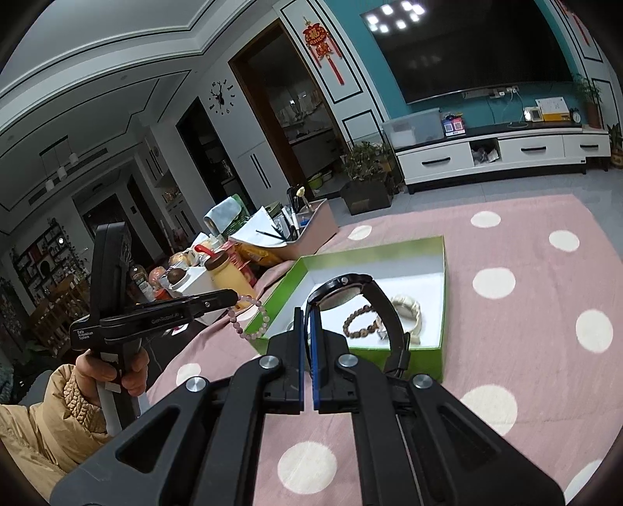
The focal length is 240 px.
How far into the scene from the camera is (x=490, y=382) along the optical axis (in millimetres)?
173

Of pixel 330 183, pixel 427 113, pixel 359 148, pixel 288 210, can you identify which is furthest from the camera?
pixel 330 183

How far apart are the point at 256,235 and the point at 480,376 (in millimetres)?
547

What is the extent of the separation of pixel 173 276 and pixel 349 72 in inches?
84.05

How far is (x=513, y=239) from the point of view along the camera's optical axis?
320 mm

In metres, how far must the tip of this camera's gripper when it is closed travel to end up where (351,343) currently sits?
0.228

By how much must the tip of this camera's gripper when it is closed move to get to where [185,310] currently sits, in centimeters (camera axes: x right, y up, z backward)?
(-10.9, -1.4, -5.7)

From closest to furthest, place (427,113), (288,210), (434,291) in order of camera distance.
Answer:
(434,291) < (288,210) < (427,113)

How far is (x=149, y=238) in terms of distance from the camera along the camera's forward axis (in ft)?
15.930

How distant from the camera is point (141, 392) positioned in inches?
6.51

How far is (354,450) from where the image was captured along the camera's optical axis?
187 millimetres

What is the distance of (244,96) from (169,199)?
259.4cm

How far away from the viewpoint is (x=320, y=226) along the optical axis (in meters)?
0.647

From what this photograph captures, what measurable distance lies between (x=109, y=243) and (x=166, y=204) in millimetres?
4788

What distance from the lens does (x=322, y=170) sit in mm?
3617

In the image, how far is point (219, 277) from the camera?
0.516 meters

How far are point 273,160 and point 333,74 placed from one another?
4.301 ft

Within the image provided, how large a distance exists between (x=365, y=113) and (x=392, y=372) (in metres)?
2.238

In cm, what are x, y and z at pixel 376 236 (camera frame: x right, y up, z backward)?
(16.7, 4.0, -57.1)

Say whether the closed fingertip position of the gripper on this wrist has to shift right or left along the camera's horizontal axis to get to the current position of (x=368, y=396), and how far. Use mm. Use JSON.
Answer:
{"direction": "right", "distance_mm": 17}

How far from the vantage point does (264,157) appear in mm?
2779

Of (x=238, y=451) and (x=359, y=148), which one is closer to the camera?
(x=238, y=451)

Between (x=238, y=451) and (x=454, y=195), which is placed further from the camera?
(x=454, y=195)

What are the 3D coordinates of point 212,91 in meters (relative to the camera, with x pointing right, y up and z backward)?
(-1.290, 2.166, -2.498)

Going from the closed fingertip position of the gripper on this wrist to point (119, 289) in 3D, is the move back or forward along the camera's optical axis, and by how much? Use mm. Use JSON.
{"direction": "forward", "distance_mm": 28}

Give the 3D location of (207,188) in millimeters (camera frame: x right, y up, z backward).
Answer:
(-1736, 1101, -3782)

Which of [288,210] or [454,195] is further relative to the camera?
[454,195]
